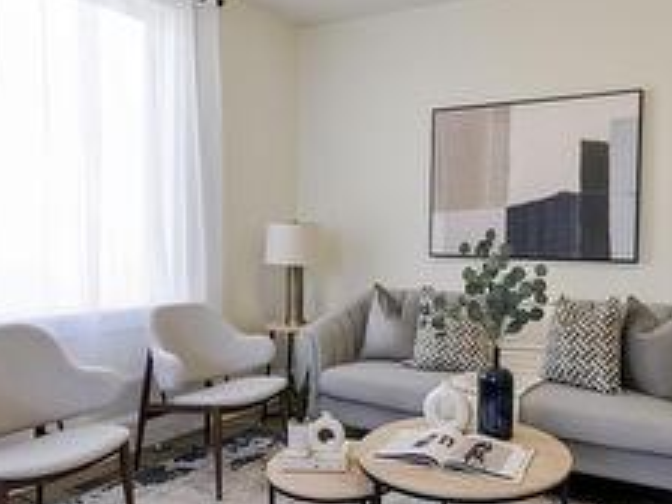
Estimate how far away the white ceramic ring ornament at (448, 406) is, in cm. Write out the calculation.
Edge pixels: (422, 406), (474, 406)
Real size ≈ 19.3 cm
Size in pixels = 474 - 422 = 52 px
Focal length ≈ 640 px
Distance = focal length * real size / size in pixels = 640 * 19.3 / 52 = 237.5 cm
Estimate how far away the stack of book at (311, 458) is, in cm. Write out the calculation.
Edge pixels: (273, 462), (349, 455)
Real size ≈ 26.1 cm
Size in pixels = sqrt((349 - 273)^2 + (462 - 455)^2) = 76 px
Distance = focal length * real size / size in pixels = 640 * 26.1 / 76 = 219.8 cm
